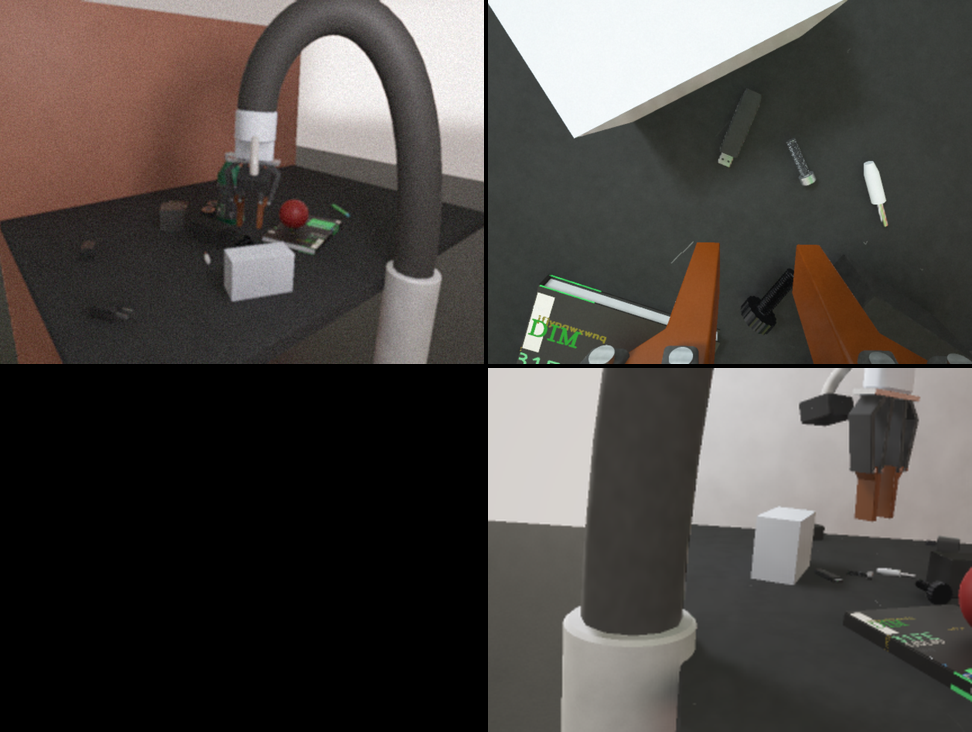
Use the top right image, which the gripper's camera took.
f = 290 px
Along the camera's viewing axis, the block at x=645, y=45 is 0.094 m out.
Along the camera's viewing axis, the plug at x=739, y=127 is 0.164 m out.
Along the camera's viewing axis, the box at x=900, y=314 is 0.159 m out.
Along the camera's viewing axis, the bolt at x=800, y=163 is 0.169 m out.
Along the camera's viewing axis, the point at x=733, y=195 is 0.182 m out.
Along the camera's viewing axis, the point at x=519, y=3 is 0.089 m out.
